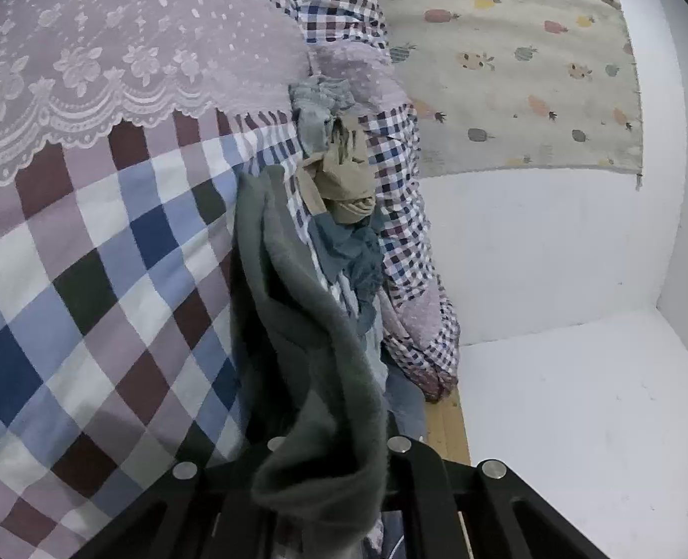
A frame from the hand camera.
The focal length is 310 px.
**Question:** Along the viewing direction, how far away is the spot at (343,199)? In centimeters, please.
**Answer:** 49.3 centimeters

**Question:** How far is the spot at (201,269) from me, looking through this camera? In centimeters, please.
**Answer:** 15.4 centimeters

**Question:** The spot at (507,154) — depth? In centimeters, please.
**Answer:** 120.4 centimeters

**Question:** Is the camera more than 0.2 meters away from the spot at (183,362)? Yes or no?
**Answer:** no

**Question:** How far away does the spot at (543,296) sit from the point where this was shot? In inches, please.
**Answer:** 62.4 inches

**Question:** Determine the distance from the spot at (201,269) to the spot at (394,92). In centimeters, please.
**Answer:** 82.2 centimeters

